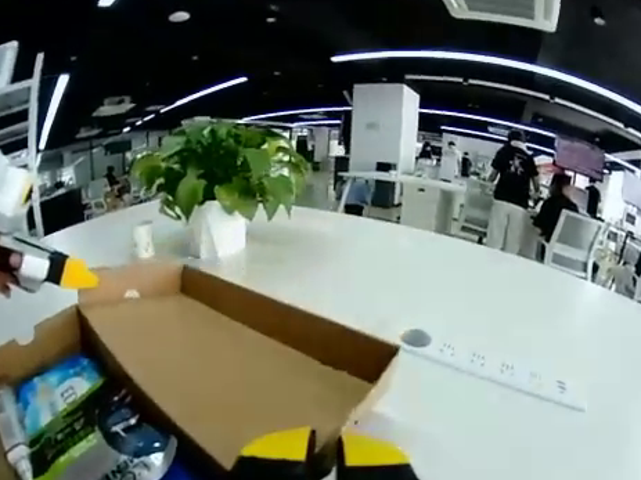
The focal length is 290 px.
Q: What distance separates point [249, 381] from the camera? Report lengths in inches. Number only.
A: 7.0
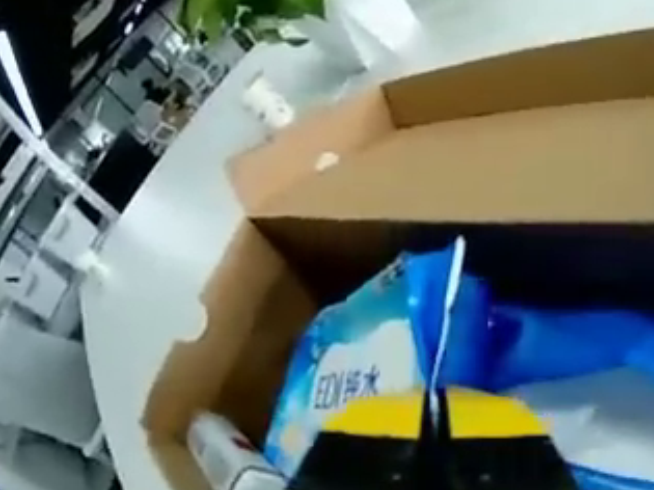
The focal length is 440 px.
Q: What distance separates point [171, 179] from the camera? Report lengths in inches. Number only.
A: 42.2
